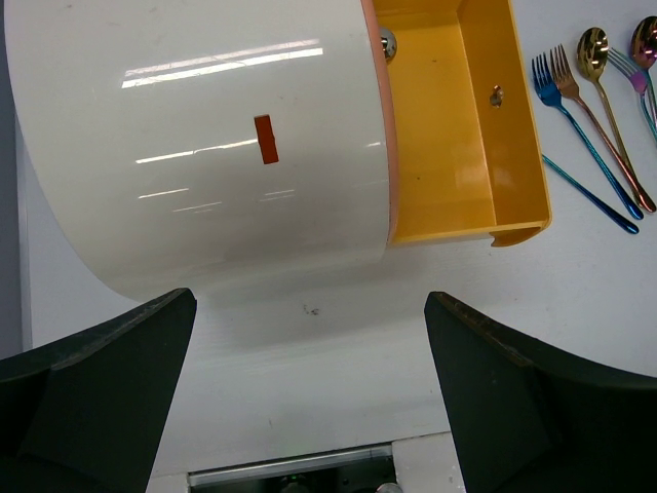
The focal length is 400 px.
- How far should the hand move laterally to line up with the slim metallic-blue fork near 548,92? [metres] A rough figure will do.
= right 0.26
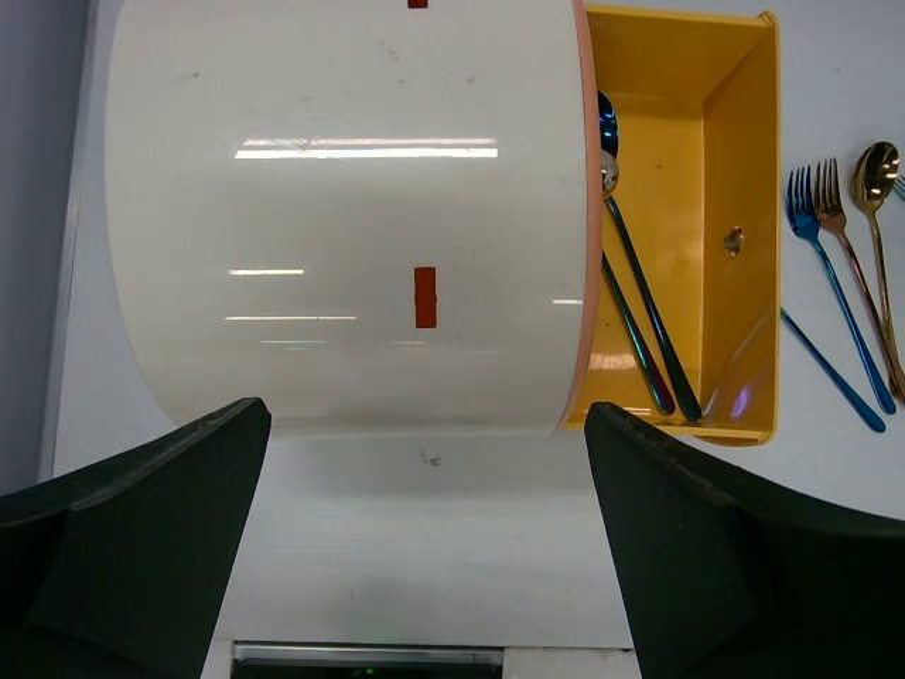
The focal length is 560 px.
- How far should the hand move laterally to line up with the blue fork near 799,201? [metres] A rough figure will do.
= right 0.29
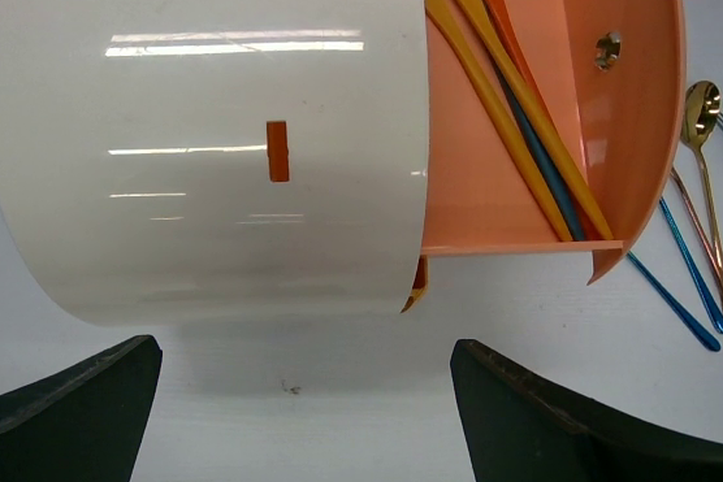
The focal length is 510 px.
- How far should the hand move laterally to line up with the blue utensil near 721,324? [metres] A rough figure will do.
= right 0.35
